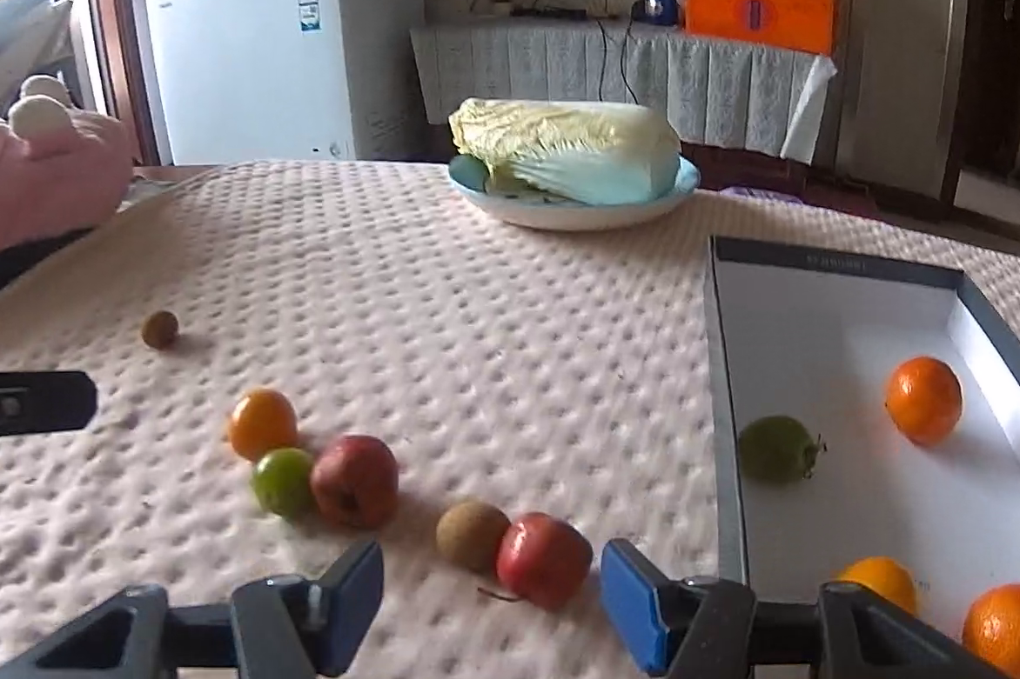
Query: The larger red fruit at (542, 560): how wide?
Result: 1.2 in
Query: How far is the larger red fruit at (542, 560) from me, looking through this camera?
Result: 7.8 in
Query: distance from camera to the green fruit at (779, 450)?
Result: 9.3 in
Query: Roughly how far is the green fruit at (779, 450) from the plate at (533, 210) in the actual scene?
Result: 10.8 in
